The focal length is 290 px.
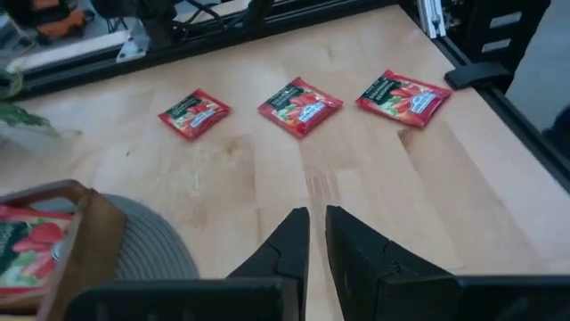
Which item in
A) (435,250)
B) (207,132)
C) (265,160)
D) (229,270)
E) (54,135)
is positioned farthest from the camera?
(54,135)

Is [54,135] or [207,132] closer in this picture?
[207,132]

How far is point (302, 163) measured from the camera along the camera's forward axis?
0.27 meters

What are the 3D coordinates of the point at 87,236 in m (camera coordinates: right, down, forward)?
(-0.155, 0.057, 0.222)

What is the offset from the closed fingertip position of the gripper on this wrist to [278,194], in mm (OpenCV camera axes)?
(-18, 9, 147)

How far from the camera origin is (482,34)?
1.515 ft

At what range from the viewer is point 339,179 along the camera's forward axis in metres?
0.25

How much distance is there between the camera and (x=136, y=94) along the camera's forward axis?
0.42m

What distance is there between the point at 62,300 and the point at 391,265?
225 millimetres

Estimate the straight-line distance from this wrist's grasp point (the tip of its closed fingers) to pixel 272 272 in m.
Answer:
0.05

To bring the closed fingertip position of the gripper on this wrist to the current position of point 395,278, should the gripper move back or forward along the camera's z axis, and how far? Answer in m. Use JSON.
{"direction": "back", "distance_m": 0.053}

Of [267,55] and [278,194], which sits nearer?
[278,194]

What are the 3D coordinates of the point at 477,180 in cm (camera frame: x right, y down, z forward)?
(15.0, 1.4, 22.6)

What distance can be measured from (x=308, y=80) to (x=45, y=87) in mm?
445

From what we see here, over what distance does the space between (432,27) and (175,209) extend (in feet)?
1.20

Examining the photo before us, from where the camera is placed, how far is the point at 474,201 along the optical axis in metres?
0.22

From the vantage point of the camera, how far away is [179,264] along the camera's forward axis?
233mm

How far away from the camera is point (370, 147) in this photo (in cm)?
26.9

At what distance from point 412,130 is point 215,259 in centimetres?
20.9

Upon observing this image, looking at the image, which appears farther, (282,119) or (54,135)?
(54,135)

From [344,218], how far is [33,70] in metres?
0.65

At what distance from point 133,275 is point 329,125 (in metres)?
0.22

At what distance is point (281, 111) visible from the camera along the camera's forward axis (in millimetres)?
321

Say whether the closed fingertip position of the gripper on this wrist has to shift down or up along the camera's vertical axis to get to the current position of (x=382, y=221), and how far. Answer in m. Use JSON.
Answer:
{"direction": "down", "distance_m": 0.026}

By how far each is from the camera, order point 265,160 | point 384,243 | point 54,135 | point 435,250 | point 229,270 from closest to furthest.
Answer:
point 384,243, point 435,250, point 229,270, point 265,160, point 54,135

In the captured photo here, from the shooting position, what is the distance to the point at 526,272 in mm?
181

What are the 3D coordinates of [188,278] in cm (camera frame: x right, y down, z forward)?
(-7.8, 9.0, 22.5)
